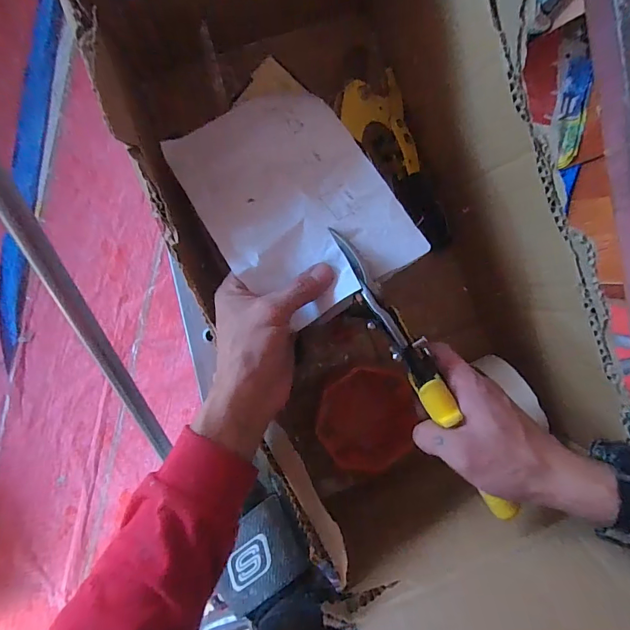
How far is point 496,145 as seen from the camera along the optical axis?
0.312 metres

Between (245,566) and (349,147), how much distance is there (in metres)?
0.419

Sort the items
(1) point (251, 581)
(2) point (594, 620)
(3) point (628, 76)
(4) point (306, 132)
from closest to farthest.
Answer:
1. (2) point (594, 620)
2. (4) point (306, 132)
3. (1) point (251, 581)
4. (3) point (628, 76)

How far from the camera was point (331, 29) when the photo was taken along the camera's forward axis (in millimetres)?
401

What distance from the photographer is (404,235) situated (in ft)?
0.990

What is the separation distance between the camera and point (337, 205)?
0.309 metres

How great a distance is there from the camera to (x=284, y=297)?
0.925 feet

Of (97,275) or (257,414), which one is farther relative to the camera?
(97,275)

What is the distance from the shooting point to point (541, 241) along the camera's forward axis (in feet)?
1.000

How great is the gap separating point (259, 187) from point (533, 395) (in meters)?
0.306

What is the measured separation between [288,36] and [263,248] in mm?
250

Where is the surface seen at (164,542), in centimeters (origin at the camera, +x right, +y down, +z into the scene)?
(-9.4, 14.2, 24.7)

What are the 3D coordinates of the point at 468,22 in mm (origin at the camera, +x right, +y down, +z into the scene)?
(111, -211, 286)

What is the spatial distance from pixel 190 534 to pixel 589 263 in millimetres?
327

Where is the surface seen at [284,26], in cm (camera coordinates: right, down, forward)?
(-3.0, -29.1, 39.8)

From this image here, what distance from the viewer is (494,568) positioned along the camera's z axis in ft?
0.948

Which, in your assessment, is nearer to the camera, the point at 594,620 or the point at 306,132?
the point at 594,620

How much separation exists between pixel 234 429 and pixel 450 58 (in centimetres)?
33.8

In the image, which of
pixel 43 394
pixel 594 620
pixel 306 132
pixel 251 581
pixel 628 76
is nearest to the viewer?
pixel 594 620

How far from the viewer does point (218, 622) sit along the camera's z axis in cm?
48.1

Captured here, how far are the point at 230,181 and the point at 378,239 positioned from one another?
13.4 cm

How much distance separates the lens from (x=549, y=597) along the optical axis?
26.5 centimetres

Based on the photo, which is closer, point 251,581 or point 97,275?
point 251,581
